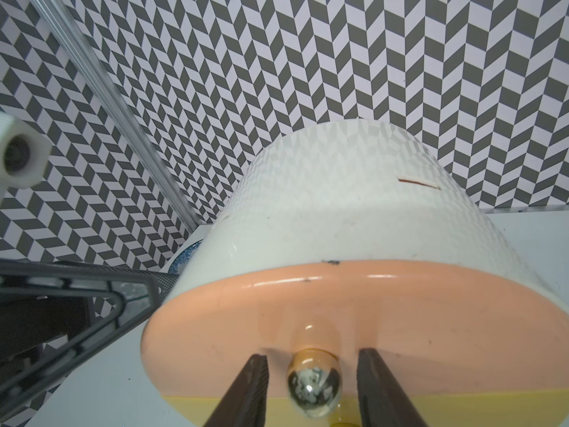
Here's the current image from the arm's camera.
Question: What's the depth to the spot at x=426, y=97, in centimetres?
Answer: About 35.1 centimetres from the camera.

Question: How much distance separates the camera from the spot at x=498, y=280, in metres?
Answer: Somewhere near 0.072 metres.

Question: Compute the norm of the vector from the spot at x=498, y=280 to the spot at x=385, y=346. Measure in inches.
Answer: About 1.6 inches.

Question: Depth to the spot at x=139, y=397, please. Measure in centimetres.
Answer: It's roughly 33.0 centimetres from the lens.

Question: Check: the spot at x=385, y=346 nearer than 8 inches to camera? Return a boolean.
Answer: true

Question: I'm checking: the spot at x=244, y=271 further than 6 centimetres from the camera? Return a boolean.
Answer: true

